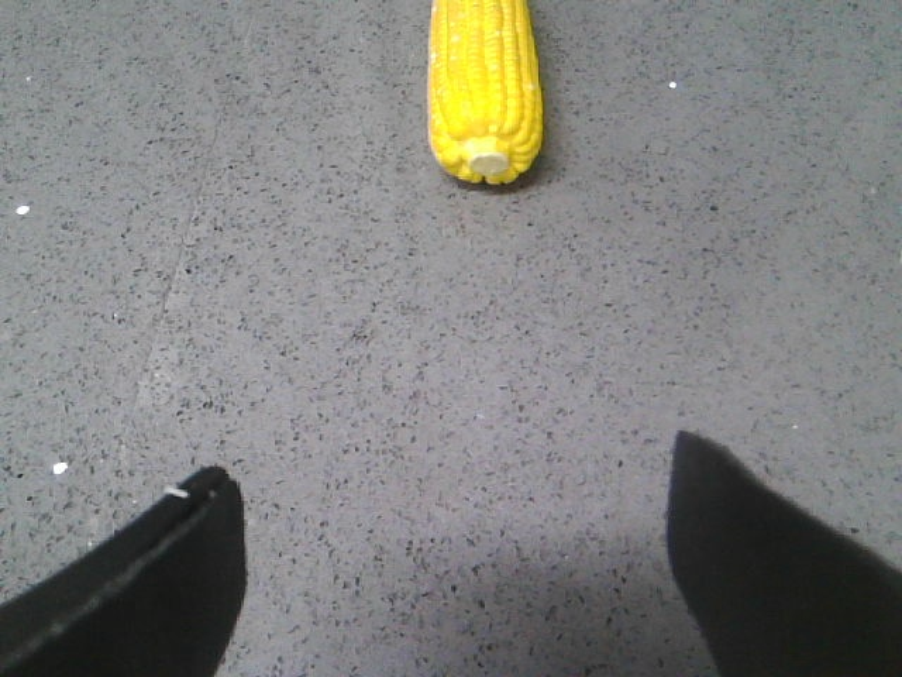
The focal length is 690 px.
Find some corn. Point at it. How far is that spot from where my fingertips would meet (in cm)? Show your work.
Where the fingertips would meet: at (464, 512), depth ≈ 11.7 cm
Corn: at (485, 88), depth ≈ 29.5 cm
Forward = object depth - fingertip depth = 29.5 - 11.7 = 17.8 cm
Right of the fingertips ≈ 1.4 cm
Down from the fingertips ≈ -13.1 cm
Total distance = √(forward² + right² + down²) = √(17.8² + 1.4² + (-13.1)²) = 22.1 cm
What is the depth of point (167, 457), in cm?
25.9
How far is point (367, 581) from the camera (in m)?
0.235
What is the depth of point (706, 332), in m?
0.282
